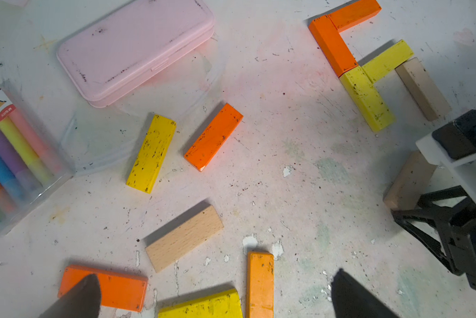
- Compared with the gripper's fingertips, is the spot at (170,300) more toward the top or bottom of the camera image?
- The spot at (170,300) is closer to the bottom edge than the gripper's fingertips.
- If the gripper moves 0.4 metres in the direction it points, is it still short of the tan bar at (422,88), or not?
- no
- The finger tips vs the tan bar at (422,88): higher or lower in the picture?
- In the picture, the finger tips appear lower than the tan bar at (422,88).
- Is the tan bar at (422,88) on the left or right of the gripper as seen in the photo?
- Right, judging by the image.
